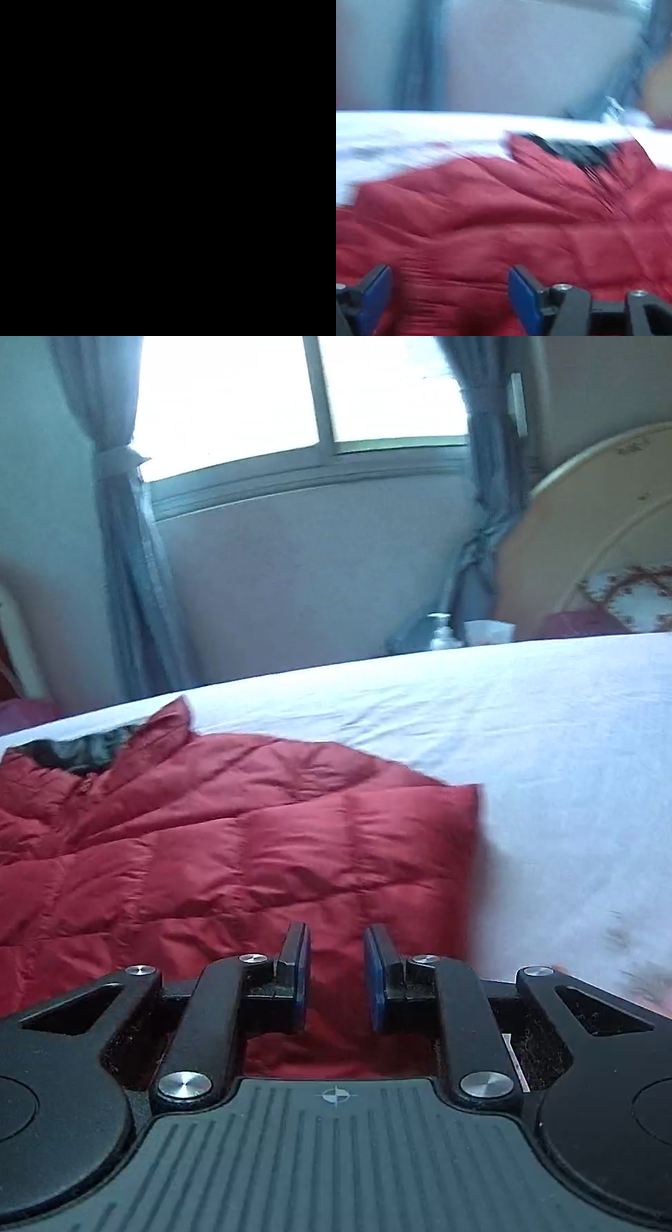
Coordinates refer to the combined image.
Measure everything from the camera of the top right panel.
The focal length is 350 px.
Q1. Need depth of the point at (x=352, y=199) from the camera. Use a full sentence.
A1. The point at (x=352, y=199) sits 26.4 centimeters from the camera.

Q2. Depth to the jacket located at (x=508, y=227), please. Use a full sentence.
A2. The jacket located at (x=508, y=227) sits 26.1 centimeters from the camera.

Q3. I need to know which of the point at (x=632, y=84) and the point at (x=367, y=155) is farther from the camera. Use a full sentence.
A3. When the point at (x=632, y=84) and the point at (x=367, y=155) are compared by camera distance, the farther is the point at (x=632, y=84).

